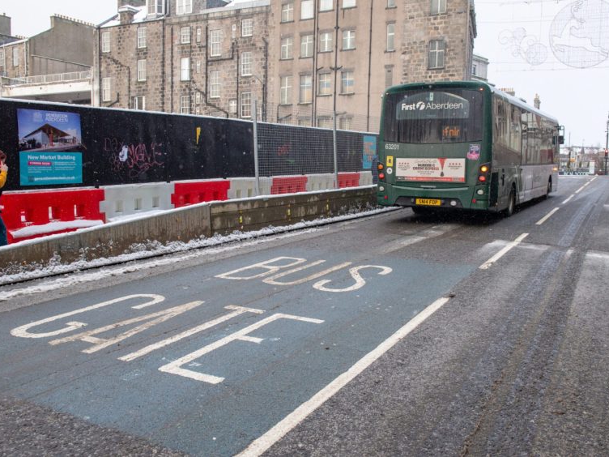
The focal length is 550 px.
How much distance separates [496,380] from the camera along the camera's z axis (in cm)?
426

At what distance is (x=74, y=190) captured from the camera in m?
10.7

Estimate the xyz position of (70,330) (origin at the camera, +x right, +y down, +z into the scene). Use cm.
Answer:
(-231, 100, 554)

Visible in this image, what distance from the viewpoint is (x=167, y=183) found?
526 inches

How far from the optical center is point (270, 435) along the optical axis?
3420 mm

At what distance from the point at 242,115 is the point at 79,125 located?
143 feet

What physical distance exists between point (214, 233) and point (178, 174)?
10.4 ft

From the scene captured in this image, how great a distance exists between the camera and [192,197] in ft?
46.8

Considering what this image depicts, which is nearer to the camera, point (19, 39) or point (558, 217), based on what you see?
point (558, 217)

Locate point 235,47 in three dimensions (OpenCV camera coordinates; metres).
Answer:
(-6.68, -17.50, 53.75)

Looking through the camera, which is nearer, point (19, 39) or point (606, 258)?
point (606, 258)

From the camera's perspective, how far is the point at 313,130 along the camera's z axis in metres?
18.3

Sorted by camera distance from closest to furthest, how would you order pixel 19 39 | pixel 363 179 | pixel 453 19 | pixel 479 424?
pixel 479 424 → pixel 363 179 → pixel 453 19 → pixel 19 39

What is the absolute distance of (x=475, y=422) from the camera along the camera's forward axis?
3598mm

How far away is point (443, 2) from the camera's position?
4310 cm

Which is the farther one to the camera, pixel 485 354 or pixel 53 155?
pixel 53 155

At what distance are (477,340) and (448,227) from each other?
840cm

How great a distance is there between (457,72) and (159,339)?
4232cm

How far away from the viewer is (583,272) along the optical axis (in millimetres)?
8202

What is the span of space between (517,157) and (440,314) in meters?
11.4

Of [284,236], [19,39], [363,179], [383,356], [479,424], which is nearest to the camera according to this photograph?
[479,424]

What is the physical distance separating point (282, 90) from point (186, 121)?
3900cm

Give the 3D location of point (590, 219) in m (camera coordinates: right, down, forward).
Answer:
(7.89, -0.26, 14.96)
